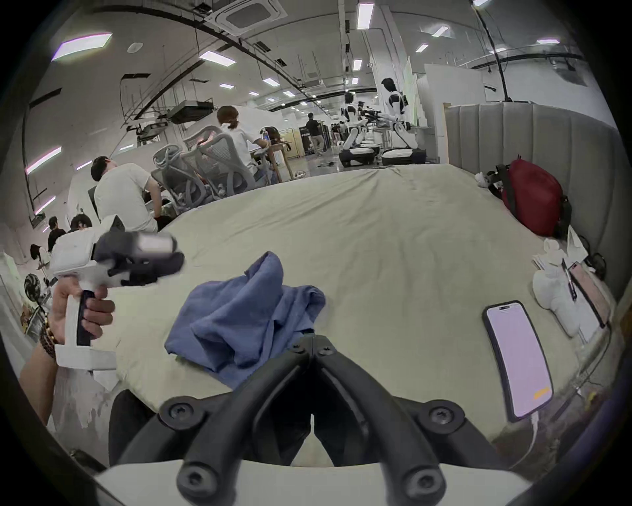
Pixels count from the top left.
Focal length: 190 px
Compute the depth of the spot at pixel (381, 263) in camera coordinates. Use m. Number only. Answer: 0.317
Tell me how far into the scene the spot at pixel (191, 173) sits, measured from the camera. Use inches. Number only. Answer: 55.1
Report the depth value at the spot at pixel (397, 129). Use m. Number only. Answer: 2.289
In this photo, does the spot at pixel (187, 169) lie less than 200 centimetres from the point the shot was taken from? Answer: Yes.
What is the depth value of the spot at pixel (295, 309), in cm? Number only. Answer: 24.6
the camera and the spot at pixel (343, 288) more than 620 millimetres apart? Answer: No.
